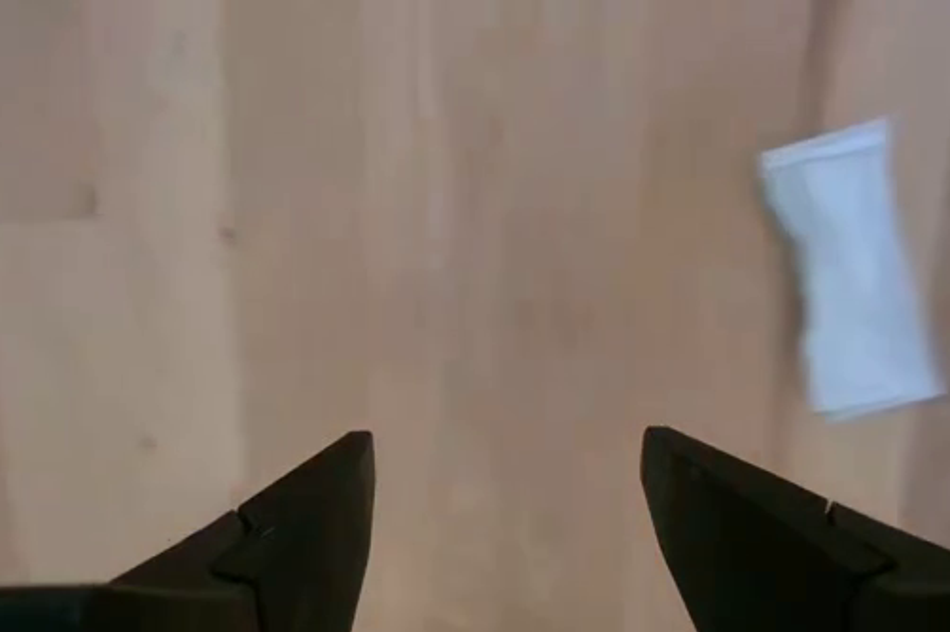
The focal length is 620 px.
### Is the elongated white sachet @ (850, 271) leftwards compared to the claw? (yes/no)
No

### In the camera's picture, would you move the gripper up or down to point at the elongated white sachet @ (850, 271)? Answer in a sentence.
Move the hand up.

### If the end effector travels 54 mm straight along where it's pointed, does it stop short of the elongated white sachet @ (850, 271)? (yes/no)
Yes

